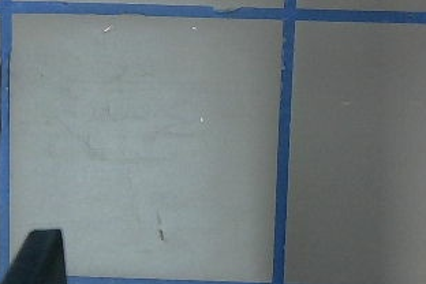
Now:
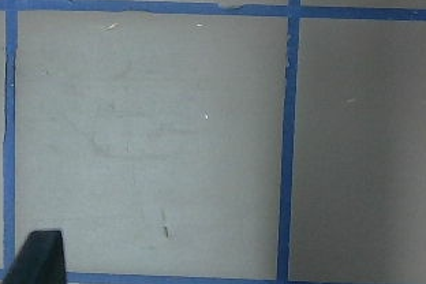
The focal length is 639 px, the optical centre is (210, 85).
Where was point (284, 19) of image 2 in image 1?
[279, 22]
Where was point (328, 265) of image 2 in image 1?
[324, 268]
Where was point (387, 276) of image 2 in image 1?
[383, 279]
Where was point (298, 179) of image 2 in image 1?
[294, 182]
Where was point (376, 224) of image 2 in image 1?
[372, 227]
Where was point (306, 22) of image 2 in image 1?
[301, 25]
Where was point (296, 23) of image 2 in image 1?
[292, 26]
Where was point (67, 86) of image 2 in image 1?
[62, 90]
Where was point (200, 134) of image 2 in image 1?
[195, 137]
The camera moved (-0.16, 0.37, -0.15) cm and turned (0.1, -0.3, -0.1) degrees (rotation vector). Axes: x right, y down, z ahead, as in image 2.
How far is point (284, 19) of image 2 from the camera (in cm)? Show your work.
In image 1: (279, 22)
Lens distortion: small
Without the rotation = (279, 22) rotated by (-0.1, 0.3, 0.1) degrees = (282, 23)
Parallax in y = 23 − 19 = 4 px, too small to triangulate
Estimated depth ≈ 53.5 cm
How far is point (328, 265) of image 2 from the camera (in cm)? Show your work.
In image 1: (324, 268)
Lens distortion: small
Without the rotation = (324, 268) rotated by (-0.1, 0.3, 0.1) degrees = (327, 270)
Parallax in y = 270 − 265 = 5 px, too small to triangulate
Estimated depth ≈ 55.3 cm
